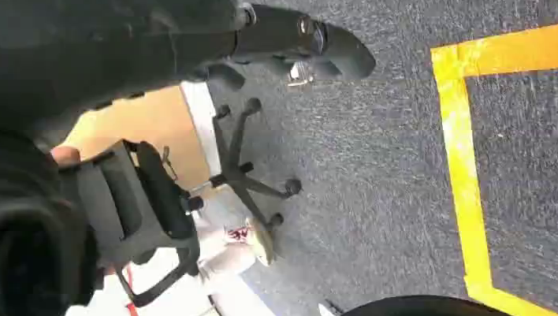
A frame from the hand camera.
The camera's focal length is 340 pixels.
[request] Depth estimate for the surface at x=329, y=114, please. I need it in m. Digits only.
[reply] 0.420
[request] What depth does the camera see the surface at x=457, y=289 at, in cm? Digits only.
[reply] 38.3
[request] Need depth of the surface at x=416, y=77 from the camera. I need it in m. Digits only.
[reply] 0.321
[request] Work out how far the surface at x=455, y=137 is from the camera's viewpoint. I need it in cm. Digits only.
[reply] 31.8
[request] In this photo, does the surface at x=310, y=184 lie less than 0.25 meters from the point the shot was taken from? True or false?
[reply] False.
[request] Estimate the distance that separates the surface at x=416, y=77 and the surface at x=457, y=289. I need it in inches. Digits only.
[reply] 9.8
